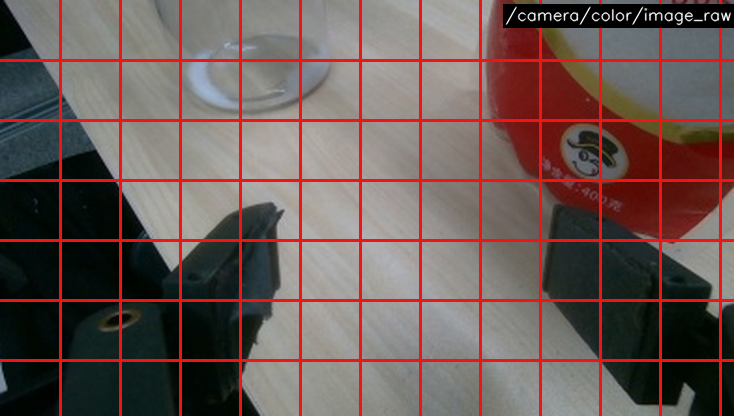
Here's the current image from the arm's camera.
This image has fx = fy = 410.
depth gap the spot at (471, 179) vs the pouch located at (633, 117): 0.06 metres
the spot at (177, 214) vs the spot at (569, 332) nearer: the spot at (569, 332)
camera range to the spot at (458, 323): 0.14 metres
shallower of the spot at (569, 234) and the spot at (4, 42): the spot at (569, 234)
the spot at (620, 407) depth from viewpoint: 0.12 metres
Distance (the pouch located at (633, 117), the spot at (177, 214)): 0.17 metres
